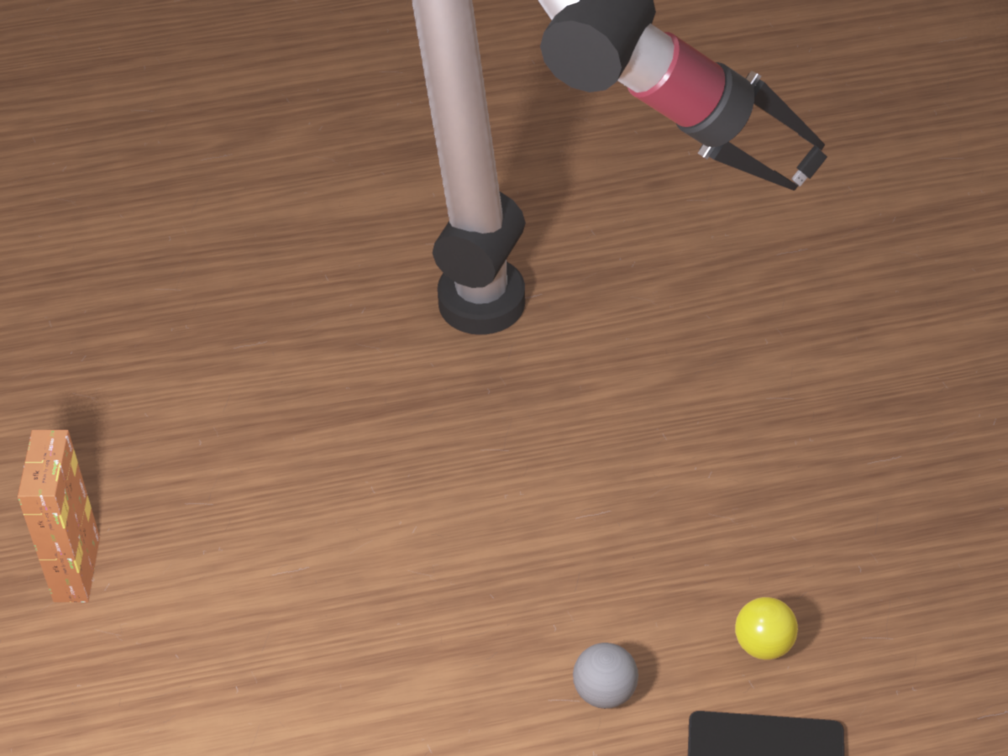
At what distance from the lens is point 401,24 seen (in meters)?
2.734

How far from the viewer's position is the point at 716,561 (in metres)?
2.126

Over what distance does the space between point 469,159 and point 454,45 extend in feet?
0.512

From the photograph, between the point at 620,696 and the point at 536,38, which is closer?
the point at 620,696

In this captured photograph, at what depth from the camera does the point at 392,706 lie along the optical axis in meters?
2.014

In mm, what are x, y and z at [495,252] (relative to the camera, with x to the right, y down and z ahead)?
(-10, -145, 2251)

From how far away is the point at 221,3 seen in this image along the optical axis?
2773 millimetres

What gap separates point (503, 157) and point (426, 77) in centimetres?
45.4

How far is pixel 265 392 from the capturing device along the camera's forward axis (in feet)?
7.533

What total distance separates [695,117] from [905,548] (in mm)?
565

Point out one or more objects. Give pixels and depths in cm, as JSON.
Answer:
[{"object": "ball", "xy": [766, 628], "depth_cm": 199.8}]

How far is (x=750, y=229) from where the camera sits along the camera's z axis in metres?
2.457

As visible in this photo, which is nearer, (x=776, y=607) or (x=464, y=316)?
(x=776, y=607)

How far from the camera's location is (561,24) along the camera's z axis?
5.840 ft

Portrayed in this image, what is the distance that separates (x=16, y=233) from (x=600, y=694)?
101.3cm

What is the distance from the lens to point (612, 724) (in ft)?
6.547

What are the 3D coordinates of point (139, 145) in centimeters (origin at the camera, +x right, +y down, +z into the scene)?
(-48.3, -30.7, 258.1)

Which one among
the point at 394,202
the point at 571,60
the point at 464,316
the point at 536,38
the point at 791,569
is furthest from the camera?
the point at 536,38
